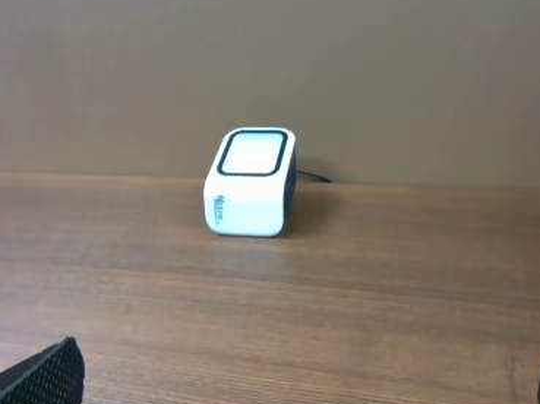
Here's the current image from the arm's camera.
Quick sanity check: is the white barcode scanner located at [252, 173] closer than 85cm to the end effector tips? True or false?
True
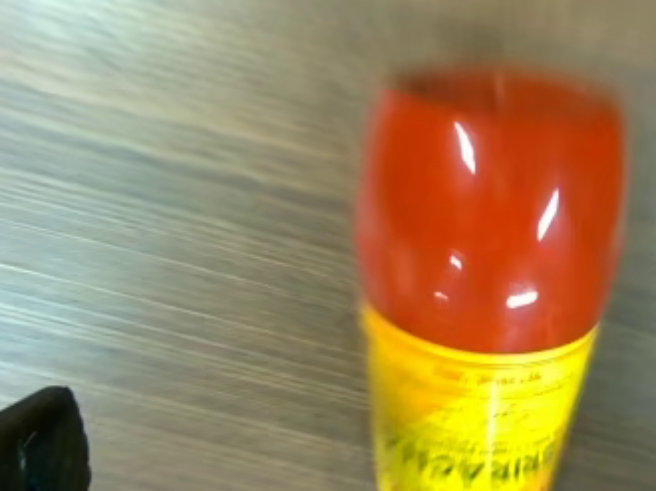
Quick sanity check: is the bottle located at [490, 205] closer than 4cm to the end effector tips? True or false?
False
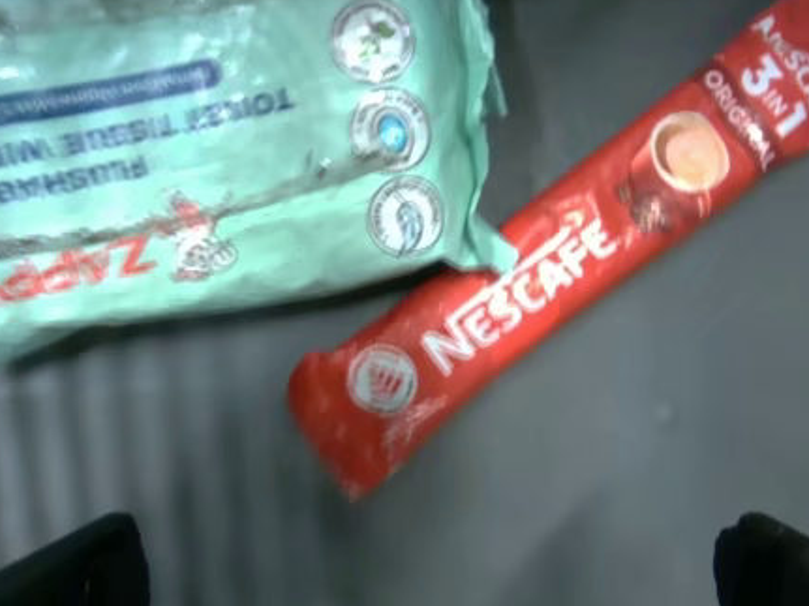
Quick sanity check: is the pale green packet located at [132, 154] closer than 20cm to the end effector tips? True or false?
True
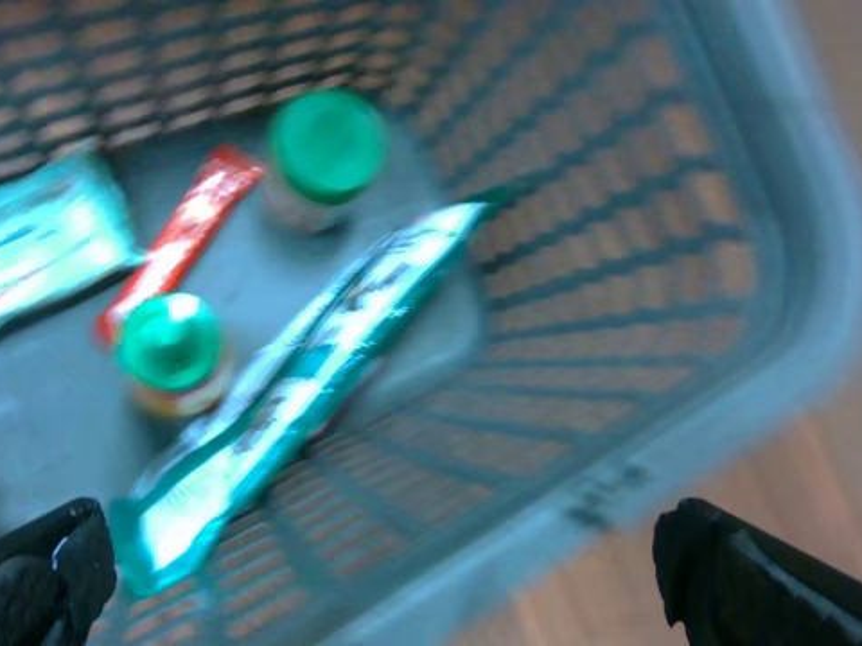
Quick sanity check: is the green lid located at [325, 133] closer than 50cm to the end effector tips? True or false?
True
